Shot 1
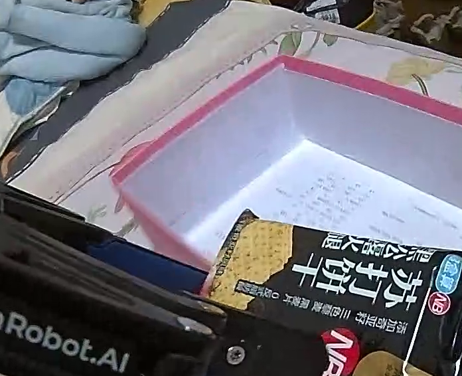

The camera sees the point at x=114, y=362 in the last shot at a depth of 8.0 centimetres.
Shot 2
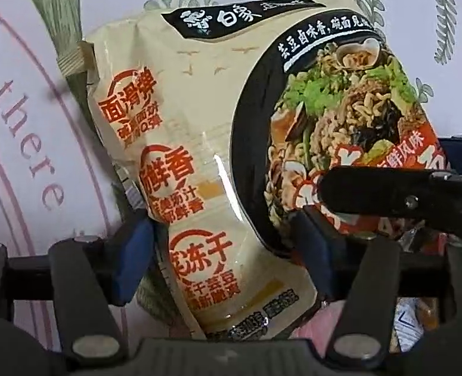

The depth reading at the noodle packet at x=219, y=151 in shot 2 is 14.9 centimetres.
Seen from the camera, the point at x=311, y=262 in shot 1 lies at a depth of 15.4 centimetres.
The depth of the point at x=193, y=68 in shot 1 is 80.2 centimetres.
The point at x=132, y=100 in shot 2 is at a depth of 14.8 centimetres.
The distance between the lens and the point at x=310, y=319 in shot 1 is 14.3 centimetres.
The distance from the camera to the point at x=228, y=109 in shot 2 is 15.3 centimetres.
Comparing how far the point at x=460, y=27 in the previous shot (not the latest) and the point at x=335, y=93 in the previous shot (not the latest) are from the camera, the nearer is the point at x=335, y=93 in the previous shot (not the latest).
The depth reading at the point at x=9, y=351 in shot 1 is 7.2 centimetres.
